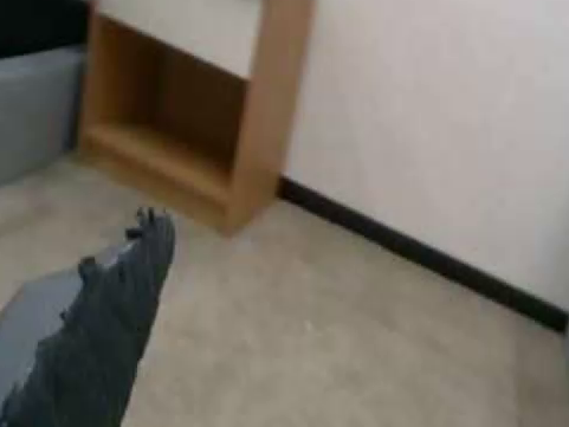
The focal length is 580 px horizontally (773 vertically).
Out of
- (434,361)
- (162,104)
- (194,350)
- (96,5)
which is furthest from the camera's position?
(162,104)

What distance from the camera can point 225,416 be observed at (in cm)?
86.5

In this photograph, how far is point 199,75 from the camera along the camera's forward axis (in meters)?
1.614

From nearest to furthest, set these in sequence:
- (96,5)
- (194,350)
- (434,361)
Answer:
(194,350) < (434,361) < (96,5)

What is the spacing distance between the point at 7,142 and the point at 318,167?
0.732m

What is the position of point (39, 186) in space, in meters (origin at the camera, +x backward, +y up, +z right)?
(-1.279, 0.041, -0.501)

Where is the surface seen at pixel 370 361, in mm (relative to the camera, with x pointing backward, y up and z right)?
(-1081, -212, 167)

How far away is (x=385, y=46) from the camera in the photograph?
1474 mm

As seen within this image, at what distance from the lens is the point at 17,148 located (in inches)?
49.13

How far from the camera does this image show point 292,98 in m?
1.539

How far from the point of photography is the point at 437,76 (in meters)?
1.436

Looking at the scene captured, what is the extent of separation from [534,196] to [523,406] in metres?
0.462

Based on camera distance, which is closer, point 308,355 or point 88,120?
point 308,355

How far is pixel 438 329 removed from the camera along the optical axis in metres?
1.255

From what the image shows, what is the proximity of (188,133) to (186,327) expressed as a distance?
0.678 metres

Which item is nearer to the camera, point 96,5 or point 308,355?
point 308,355

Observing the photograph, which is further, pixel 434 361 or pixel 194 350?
pixel 434 361

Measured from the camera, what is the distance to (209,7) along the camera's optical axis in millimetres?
1252

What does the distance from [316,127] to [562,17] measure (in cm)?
65.5

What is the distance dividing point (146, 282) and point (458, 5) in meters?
1.416

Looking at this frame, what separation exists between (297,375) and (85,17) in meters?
0.843

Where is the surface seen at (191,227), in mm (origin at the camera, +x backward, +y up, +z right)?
(-1331, -25, -202)

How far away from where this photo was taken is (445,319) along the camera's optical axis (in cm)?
130.8
